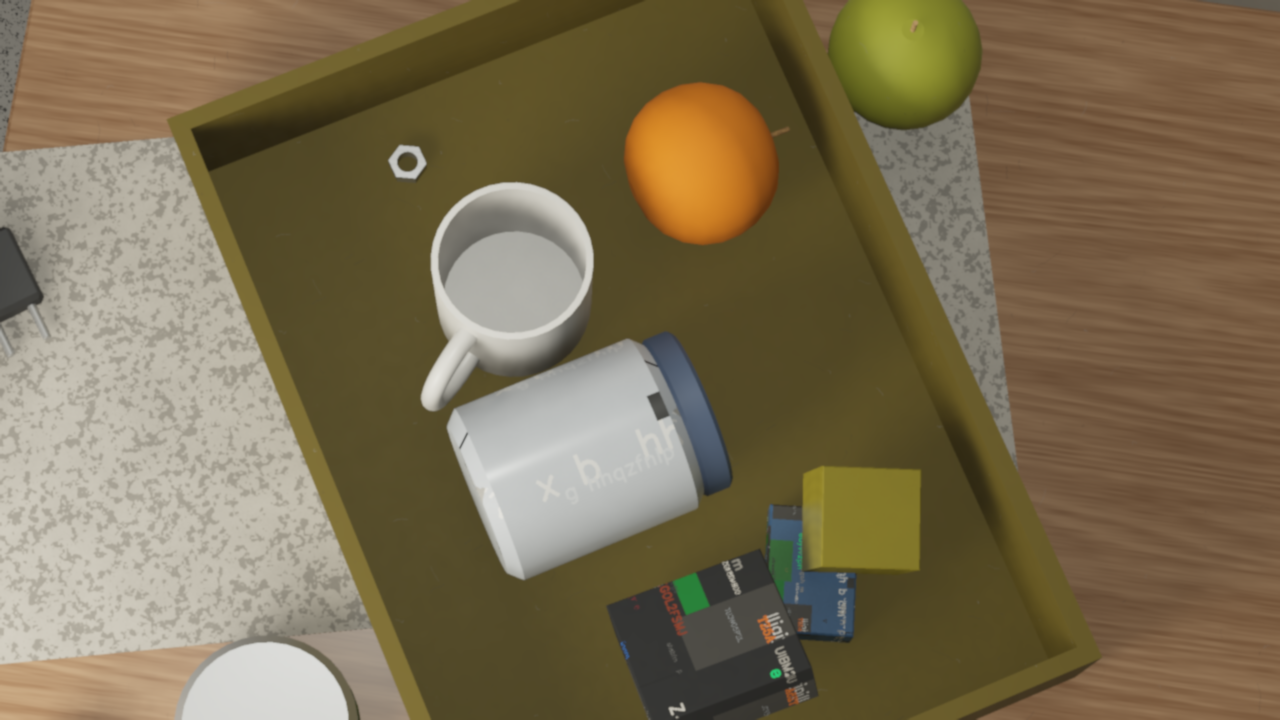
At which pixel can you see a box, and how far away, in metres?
(714,645), 1.386 metres

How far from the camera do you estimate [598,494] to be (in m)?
1.385

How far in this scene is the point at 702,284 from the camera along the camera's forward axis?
1489mm

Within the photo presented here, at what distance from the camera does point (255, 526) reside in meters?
1.459

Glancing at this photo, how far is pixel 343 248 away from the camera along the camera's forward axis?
1488 millimetres

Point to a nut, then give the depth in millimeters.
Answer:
[407, 153], 1494 millimeters

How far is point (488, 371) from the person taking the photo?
1474 mm

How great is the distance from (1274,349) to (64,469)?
0.592m

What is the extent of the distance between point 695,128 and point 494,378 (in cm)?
16.0

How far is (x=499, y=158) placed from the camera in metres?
1.500

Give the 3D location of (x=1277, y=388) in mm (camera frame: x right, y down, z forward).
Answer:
(312, 14, 1489)

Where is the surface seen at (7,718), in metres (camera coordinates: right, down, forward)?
(-0.299, 0.169, 1.436)

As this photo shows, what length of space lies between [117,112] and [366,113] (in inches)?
4.85

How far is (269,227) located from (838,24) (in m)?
0.295

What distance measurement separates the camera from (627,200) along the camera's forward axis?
1.497 m

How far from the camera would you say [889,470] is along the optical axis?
1.400 metres
